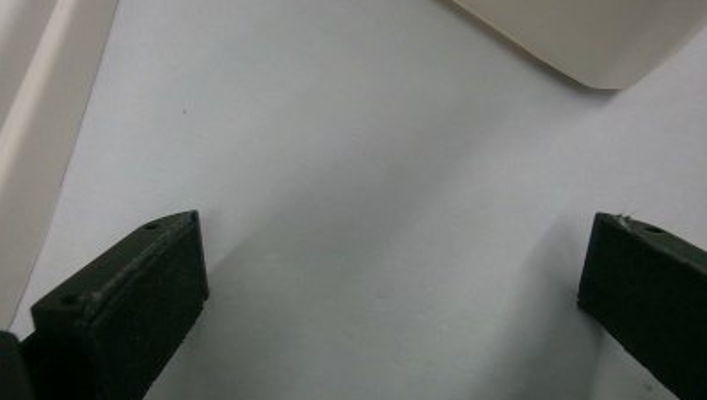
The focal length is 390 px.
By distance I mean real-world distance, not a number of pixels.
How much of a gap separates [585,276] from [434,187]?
0.044 meters

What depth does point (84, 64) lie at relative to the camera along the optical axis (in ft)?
0.405

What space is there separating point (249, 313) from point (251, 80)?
0.075m

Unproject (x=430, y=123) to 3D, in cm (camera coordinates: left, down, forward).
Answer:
(-2.4, -2.4, 12.0)

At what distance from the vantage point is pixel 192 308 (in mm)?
87

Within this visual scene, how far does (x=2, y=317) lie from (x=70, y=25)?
8.6 cm

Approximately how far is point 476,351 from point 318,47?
10.7 cm

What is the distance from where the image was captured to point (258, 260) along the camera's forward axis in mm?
102

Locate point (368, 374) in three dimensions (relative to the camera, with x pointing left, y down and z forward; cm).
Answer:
(-0.4, 4.1, 9.0)

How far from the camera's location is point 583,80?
120 millimetres

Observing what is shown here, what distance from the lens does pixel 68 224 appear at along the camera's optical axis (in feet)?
0.350

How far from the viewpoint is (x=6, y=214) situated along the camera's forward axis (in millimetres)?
93

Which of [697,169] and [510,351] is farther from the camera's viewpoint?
[697,169]

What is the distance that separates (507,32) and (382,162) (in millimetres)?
64

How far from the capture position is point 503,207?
0.355 ft

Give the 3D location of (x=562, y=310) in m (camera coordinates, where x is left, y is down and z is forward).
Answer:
(-0.053, 0.028, 0.096)

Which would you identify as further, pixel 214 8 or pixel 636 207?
pixel 214 8

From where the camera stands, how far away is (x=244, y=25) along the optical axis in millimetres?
139

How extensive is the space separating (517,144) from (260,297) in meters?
0.087

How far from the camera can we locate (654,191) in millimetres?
110

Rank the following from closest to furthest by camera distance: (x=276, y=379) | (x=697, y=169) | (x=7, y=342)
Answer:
(x=7, y=342)
(x=276, y=379)
(x=697, y=169)

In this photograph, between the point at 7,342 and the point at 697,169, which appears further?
the point at 697,169

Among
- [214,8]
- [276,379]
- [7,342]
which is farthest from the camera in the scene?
[214,8]
